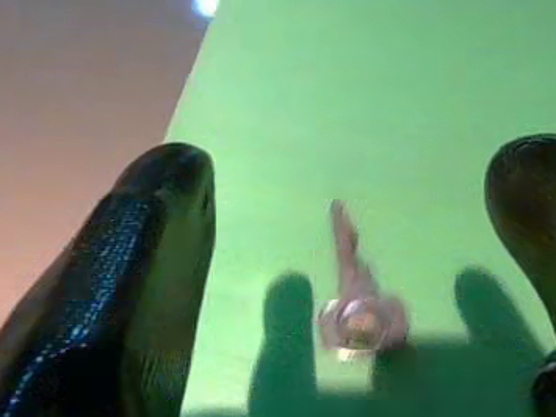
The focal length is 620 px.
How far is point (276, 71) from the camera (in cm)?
24.5
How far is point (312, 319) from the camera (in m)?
0.187
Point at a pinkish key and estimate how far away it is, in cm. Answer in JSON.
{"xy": [364, 320], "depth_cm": 18.6}
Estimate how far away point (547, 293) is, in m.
0.091
